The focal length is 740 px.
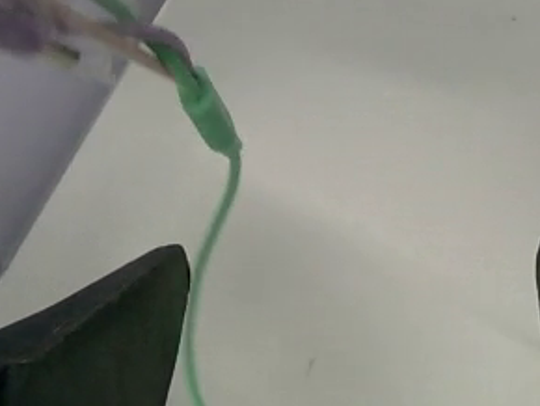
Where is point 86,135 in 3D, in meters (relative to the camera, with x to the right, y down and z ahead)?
(-0.206, -0.079, 0.880)

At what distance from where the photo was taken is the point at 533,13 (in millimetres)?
460

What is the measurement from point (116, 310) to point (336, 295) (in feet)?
1.238

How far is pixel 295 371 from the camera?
0.485 m

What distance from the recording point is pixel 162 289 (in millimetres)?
138

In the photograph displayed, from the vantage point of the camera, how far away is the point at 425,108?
494 millimetres

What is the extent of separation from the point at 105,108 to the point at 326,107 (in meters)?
0.322

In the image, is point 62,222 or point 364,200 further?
point 62,222

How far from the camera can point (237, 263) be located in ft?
1.854

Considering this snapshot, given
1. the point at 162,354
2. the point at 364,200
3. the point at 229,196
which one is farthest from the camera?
the point at 229,196

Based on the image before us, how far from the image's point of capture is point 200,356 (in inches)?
21.75

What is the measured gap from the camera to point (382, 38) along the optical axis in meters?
0.553

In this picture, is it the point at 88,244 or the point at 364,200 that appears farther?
the point at 88,244

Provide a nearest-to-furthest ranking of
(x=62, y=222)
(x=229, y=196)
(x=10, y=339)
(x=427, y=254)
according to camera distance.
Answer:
(x=10, y=339)
(x=427, y=254)
(x=229, y=196)
(x=62, y=222)

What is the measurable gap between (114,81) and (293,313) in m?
0.421

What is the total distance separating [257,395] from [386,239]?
0.134 meters

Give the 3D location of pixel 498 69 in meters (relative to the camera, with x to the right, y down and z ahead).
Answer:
(0.149, -0.087, 0.462)

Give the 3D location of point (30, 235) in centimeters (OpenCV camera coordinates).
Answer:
(-24.0, 3.2, 79.7)

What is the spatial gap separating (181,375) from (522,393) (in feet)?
0.887

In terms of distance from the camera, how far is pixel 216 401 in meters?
0.525

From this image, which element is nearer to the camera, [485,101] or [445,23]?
[485,101]

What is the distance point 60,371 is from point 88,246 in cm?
63.2

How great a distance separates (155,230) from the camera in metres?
0.654
